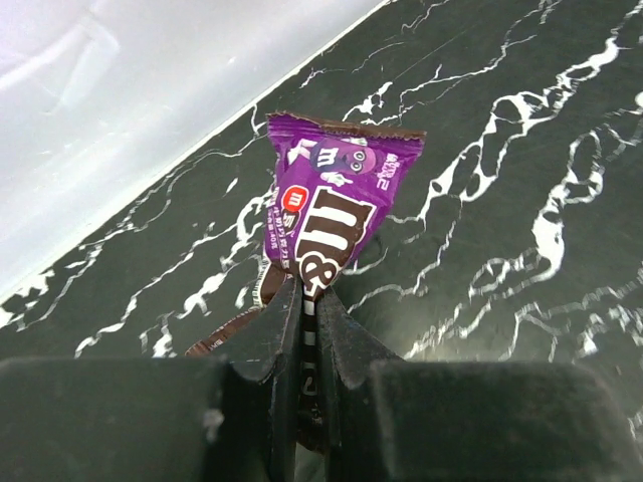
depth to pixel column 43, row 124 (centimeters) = 20.8
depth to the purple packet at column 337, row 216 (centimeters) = 13.5
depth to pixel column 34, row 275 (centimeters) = 24.8
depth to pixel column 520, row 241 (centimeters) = 20.7
